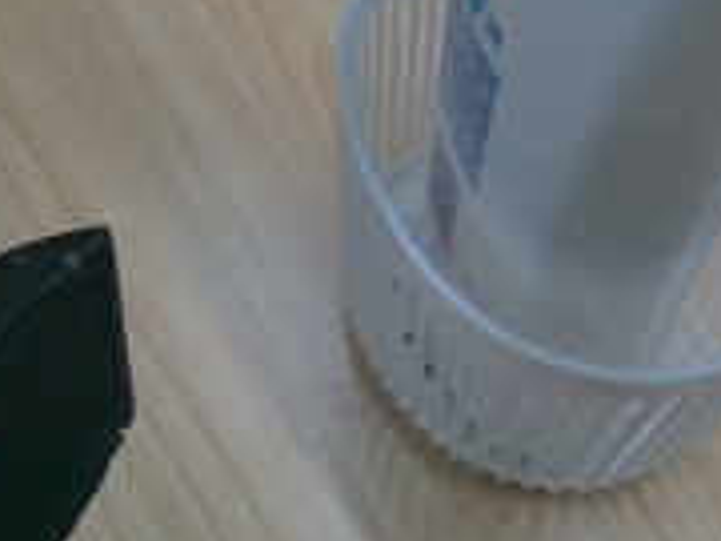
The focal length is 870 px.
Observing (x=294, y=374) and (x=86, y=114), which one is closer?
(x=294, y=374)

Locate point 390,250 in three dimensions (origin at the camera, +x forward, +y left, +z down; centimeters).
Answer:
(17.7, -0.7, -0.4)

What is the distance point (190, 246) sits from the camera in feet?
0.921

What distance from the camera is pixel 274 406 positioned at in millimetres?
251

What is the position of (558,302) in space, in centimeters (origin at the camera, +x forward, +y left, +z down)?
(17.2, -4.0, 0.6)

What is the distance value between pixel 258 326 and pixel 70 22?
6.12 inches

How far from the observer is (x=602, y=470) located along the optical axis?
0.695 feet

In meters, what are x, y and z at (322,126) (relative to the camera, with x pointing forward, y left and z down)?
(0.308, 0.013, -0.051)

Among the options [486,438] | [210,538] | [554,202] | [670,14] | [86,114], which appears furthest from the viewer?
[86,114]

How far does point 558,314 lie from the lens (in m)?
0.175

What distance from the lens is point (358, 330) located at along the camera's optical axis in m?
0.241

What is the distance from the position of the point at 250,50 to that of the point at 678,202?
0.223 metres

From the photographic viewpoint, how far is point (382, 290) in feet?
0.654

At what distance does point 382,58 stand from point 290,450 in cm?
10.9

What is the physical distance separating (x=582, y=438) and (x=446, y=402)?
3.5cm

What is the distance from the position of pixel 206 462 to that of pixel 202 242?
0.237ft

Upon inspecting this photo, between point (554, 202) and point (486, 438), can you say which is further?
point (486, 438)

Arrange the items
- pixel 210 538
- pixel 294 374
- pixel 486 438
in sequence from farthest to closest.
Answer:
pixel 294 374 > pixel 210 538 > pixel 486 438

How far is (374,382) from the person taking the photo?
0.832ft

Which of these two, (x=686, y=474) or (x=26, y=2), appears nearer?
(x=686, y=474)

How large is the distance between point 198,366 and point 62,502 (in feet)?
0.586

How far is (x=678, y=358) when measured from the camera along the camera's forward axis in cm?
24.5

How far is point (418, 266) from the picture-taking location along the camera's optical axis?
0.535ft
